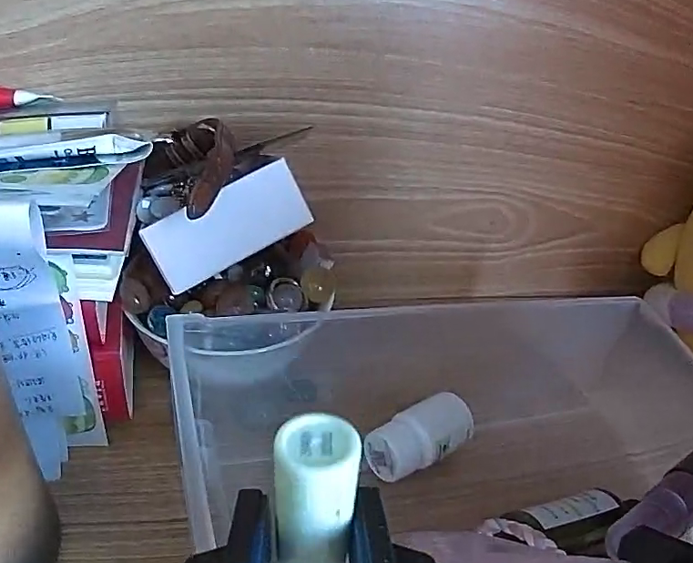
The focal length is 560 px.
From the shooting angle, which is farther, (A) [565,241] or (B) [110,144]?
(A) [565,241]

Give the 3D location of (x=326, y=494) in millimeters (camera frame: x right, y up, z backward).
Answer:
(-3, -36, -89)

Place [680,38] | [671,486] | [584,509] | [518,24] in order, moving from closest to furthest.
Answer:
[671,486] < [584,509] < [518,24] < [680,38]

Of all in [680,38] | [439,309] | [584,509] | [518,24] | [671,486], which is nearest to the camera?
[671,486]

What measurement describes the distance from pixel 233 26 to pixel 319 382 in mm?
184

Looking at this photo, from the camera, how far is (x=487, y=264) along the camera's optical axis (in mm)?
391

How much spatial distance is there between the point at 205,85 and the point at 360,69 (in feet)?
0.272

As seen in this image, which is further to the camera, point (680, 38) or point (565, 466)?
point (680, 38)

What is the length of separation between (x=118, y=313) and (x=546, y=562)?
0.663ft

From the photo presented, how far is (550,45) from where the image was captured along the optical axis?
1.015 ft

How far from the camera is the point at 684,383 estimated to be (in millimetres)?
256

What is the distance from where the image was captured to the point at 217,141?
0.769 ft

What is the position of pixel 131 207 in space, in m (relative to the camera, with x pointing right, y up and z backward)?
(-0.085, 0.032, -0.212)

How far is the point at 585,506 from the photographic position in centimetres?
20.0

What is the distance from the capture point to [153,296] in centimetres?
25.0

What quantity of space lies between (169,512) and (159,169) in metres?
0.159

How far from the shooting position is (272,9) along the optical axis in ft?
0.862

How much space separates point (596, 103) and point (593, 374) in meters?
0.179

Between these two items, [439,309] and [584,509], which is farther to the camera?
[439,309]

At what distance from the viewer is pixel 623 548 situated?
6.07 inches

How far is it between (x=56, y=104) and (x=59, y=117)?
40 mm

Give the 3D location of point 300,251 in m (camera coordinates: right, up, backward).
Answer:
(-0.024, 0.016, -0.294)

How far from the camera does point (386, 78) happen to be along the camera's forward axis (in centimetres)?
30.0
